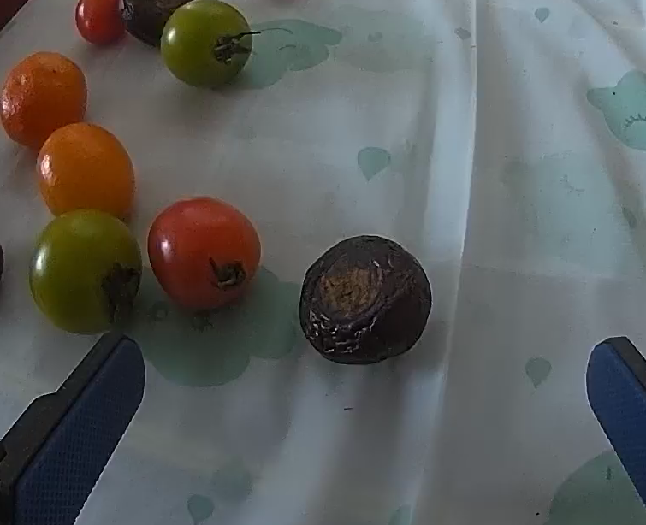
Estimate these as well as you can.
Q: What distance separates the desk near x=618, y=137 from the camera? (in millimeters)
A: Close to 172 millimeters.
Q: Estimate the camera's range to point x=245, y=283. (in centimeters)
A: About 14.8 centimeters from the camera.
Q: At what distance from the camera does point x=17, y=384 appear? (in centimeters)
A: About 15.3 centimeters.
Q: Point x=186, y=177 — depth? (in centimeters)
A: That's 18.5 centimeters.
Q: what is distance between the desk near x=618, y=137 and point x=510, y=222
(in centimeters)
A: About 6.1 centimeters, straight-line.
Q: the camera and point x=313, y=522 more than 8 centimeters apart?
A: yes
